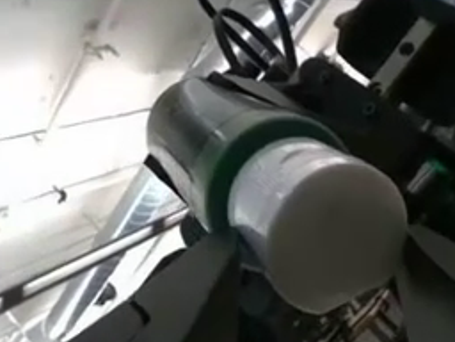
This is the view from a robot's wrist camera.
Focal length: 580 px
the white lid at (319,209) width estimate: 2.6 cm.
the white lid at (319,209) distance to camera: 9.9 cm.
